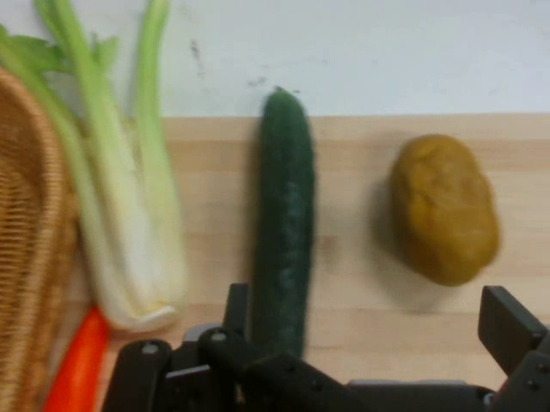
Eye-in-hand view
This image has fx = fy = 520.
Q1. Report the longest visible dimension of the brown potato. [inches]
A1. roughly 4 inches

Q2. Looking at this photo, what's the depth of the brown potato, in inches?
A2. roughly 12 inches

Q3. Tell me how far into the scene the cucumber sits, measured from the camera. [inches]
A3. roughly 12 inches

